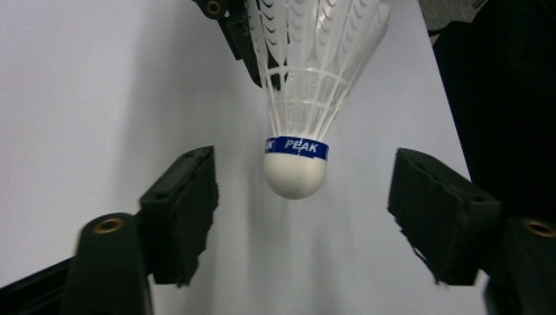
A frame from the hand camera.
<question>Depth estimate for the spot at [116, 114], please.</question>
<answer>Approx. 236mm.</answer>
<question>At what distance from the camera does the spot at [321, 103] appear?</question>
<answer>Approx. 110mm.</answer>
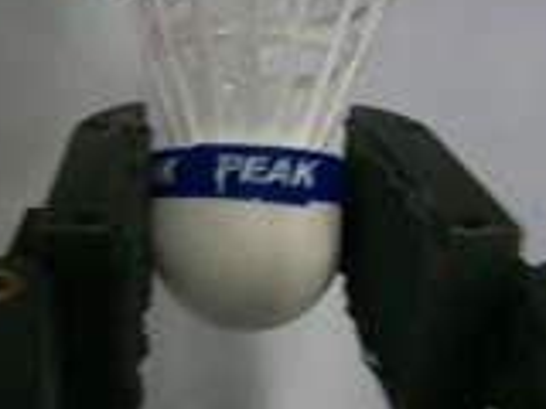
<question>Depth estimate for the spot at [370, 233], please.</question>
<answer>Approx. 92mm.</answer>
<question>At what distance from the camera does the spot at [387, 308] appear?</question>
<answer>Approx. 88mm.</answer>
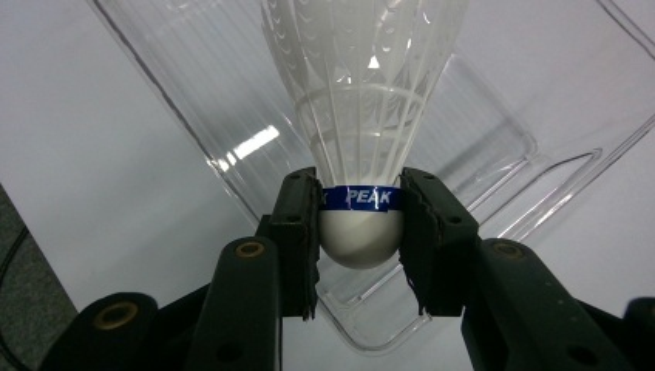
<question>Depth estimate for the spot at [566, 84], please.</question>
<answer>Approx. 207mm.</answer>
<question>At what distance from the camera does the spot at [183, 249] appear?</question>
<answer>Approx. 171mm.</answer>
